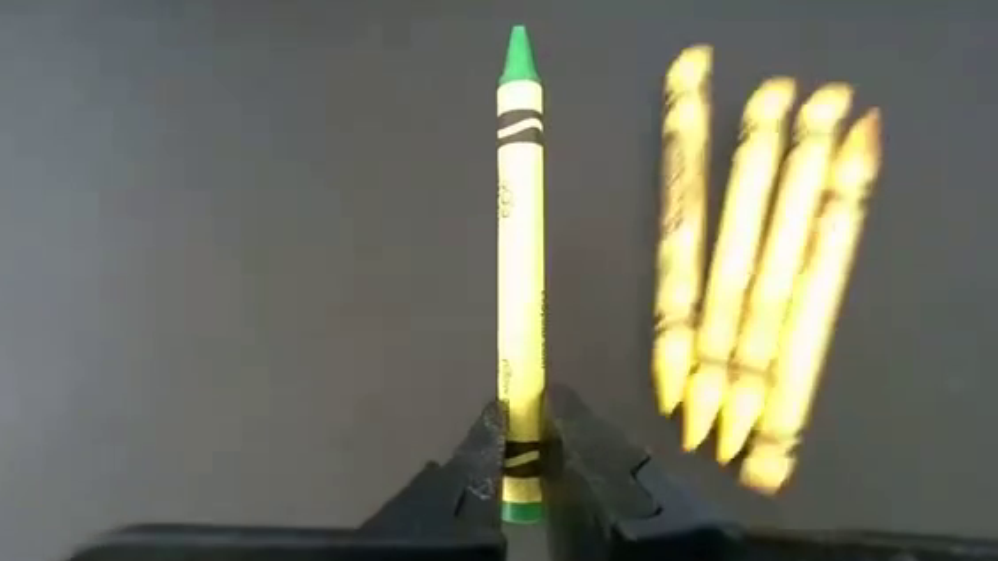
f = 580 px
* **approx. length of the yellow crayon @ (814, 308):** 9.8 centimeters
